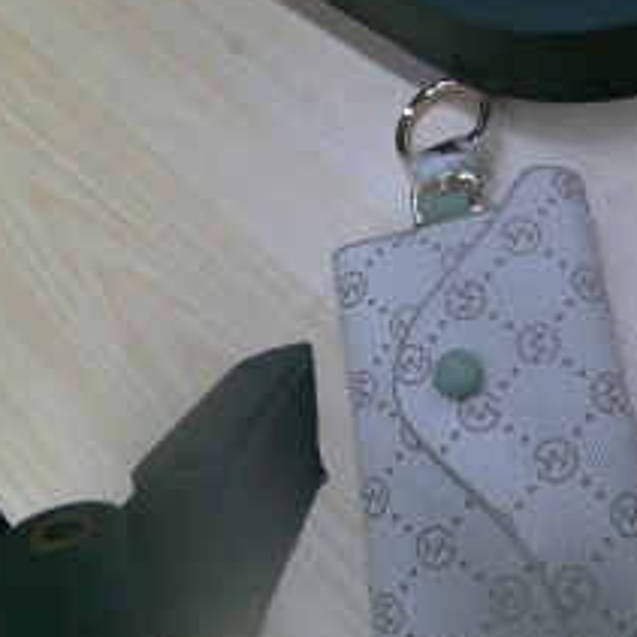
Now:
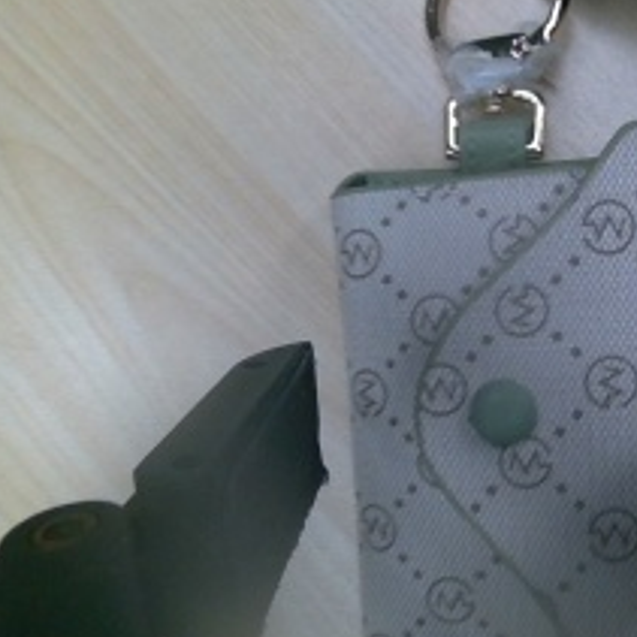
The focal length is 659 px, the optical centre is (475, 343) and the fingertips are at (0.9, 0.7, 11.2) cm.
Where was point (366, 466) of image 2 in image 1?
[363, 447]
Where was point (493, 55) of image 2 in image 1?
[441, 153]
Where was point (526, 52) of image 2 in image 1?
[463, 148]
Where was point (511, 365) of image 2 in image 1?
[462, 340]
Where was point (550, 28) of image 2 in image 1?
[478, 130]
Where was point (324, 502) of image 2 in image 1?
[326, 503]
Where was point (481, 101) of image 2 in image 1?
[435, 183]
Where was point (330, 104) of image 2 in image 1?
[333, 209]
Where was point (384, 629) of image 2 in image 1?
[385, 588]
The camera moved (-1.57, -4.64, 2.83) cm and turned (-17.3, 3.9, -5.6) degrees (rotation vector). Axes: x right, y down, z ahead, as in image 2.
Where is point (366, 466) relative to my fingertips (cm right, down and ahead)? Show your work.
Same point in image 1: (363, 447)
Lens distortion: small
Without the rotation = (363, 447) rotated by (17.3, -3.9, 5.6) degrees = (316, 233)
Shift in y = 233 - 466 = -233 px
Pixels from centre = 233 - 343 = -110 px
Depth = (focal length × move down - pixels from centre × move ahead) / shift = (659 × (-4.64) - (-110) × 2.83) / (-233) = (-3057.76 - (-311.3)) / (-233) = -2746.46 / (-233) = 11.8 cm
Right of the camera = (x - centre x) × depth / focal length = (366 - 475) × 11.8 / 659 = -2.0 cm
Down from the camera = (y - centre y) × depth / focal length = (466 - 343) × 11.8 / 659 = 2.2 cm
From the fingertips = (right, down, depth) - fingertips = (-2.0, 2.2, 11.8) - (0.9, 0.7, 11.2) = (-2.9, 1.5, 0.6) cm
Between the fingers? maybe
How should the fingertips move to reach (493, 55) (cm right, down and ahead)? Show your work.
Same point in image 1: (441, 153)
Lens distortion: small
Without the rotation = (441, 153) rotated by (17.3, -3.9, 5.6) degrees = (419, -98)
Shift in y = -98 - 55 = -153 px
Pixels from centre = -98 - 343 = -441 px
Depth = (focal length × move down - pixels from centre × move ahead) / shift = (659 × (-4.64) - (-441) × 2.83) / (-153) = (-3057.76 - (-1248.03)) / (-153) = -1809.73 / (-153) = 11.8 cm
Right of the camera = (x - centre x) × depth / focal length = (493 - 475) × 11.8 / 659 = 0.3 cm
Down from the camera = (y - centre y) × depth / focal length = (55 - 343) × 11.8 / 659 = -5.2 cm
From the fingertips = (right, down, depth) - fingertips = (0.3, -5.2, 11.8) - (0.9, 0.7, 11.2) = (-0.6, -5.9, 0.6) cm
Between the fingers? no
